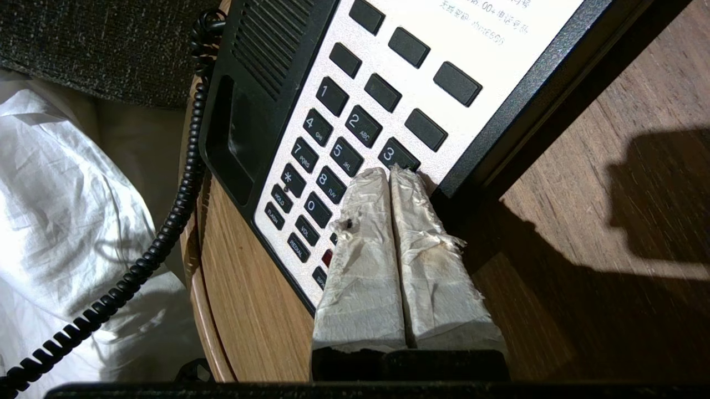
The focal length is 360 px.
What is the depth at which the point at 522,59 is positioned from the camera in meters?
0.107

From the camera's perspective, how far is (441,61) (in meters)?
0.124

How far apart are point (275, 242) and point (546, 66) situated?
14.6 cm

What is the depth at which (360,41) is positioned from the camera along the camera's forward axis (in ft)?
0.472

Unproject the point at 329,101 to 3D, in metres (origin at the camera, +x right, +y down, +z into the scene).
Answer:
(-0.011, -0.044, 0.158)

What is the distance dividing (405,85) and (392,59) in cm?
1.2

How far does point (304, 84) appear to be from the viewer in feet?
0.544

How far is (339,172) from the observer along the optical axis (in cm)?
16.1

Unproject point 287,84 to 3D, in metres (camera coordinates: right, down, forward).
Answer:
(-0.032, -0.056, 0.171)

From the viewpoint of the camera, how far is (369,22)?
140 millimetres

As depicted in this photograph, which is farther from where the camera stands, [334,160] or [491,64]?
[334,160]

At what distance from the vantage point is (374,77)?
143 mm

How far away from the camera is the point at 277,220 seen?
0.626 ft

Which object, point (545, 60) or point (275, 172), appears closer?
point (545, 60)

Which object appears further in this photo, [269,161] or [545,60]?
[269,161]

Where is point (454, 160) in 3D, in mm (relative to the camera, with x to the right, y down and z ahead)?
(35, -14, 126)

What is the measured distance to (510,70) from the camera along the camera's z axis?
110mm

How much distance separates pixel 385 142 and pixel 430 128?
0.021 metres

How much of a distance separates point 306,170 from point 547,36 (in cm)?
11.2

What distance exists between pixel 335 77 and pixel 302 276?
9.5 cm

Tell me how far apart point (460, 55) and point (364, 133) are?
48mm
